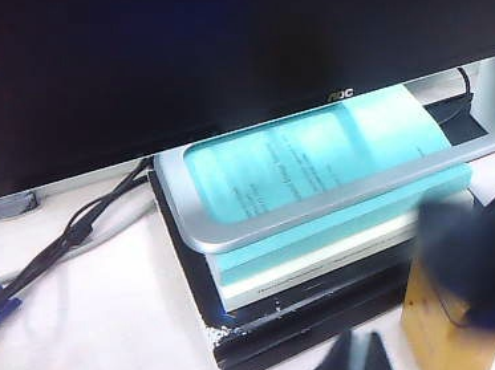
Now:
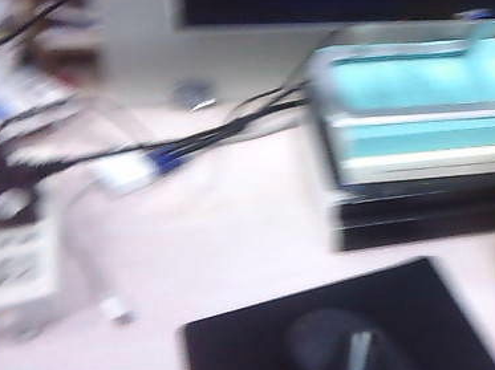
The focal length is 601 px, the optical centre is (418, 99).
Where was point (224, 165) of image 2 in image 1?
[72, 291]
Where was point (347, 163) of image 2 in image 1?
[222, 290]
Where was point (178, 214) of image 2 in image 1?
out of view
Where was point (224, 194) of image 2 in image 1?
[80, 335]
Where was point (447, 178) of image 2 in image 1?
[338, 270]
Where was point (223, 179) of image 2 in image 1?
[74, 314]
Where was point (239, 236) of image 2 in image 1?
out of view
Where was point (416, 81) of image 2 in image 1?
[286, 163]
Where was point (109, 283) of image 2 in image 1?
out of view
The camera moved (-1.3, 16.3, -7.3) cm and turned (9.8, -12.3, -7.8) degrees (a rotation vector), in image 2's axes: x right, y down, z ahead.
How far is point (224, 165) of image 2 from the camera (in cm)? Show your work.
Same point in image 1: (72, 291)
Lens distortion: small
Corrected for the turn = (72, 291) rotated by (-9.8, 12.3, 7.8) degrees = (184, 346)
Parallax in y = 346 - 165 = 181 px
Pixels from centre = 346 - 99 = 247 px
Depth = (focal length * move down - pixels from centre * move ahead) / parallax = (601 * 16.3 - 247 * (-7.3)) / 181 = (9796.3 - (-1803.1)) / 181 = 11599.4 / 181 = 64.1 cm
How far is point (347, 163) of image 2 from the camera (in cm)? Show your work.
Same point in image 1: (222, 290)
Lens distortion: small
Corrected for the turn = (222, 290) rotated by (-9.8, 12.3, 7.8) degrees = (318, 376)
Parallax in y = 376 - 163 = 213 px
Pixels from centre = 376 - 99 = 277 px
Depth = (focal length * move down - pixels from centre * move ahead) / parallax = (601 * 16.3 - 277 * (-7.3)) / 213 = (9796.3 - (-2022.1)) / 213 = 11818.4 / 213 = 55.5 cm
